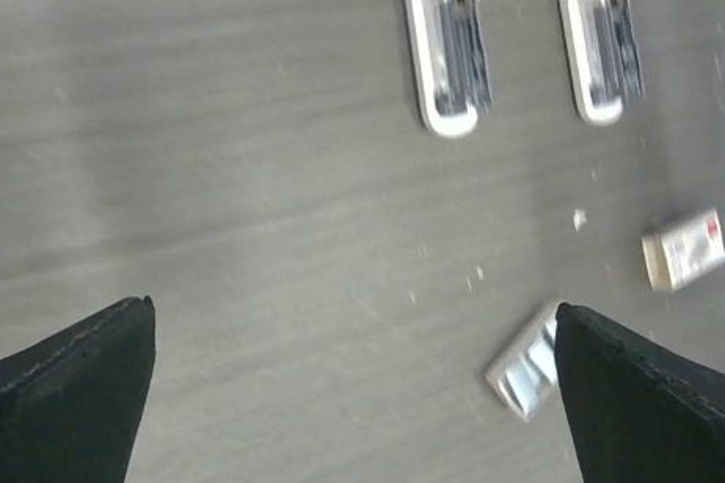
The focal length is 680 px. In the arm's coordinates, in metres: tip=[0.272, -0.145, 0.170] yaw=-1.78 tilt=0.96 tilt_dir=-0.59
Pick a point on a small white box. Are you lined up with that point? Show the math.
Small white box: at (684, 246)
Where the gripper would land if it went straight down: (189, 267)
Error right in the image ≈ 0.294 m
Error up in the image ≈ 0.003 m
Image right, in the arm's axes = (cos(yaw), sin(yaw)) = (cos(-1.78), sin(-1.78)) = (-0.208, -0.978)
Image up, in the arm's axes = (-sin(yaw), cos(yaw)) = (0.978, -0.208)
Move = error right × image right + error up × image up = 0.294 × (-0.208, -0.978) + 0.003 × (0.978, -0.208) = (-0.058, -0.288) m
New position = tip + move = (0.272, -0.145) + (-0.058, -0.288) = (0.214, -0.433) m
Distance to move = √((-0.058)² + (-0.288)²) = 0.294 m
Lined up (within 0.02 m)? 0.294 ≥ 0.02, so no
